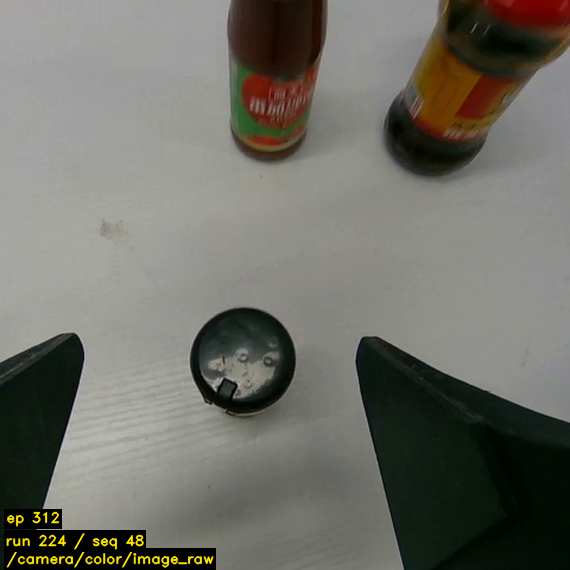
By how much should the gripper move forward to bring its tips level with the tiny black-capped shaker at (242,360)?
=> 1.0 cm.
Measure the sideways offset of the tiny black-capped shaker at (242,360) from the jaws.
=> 0.8 cm to the right.
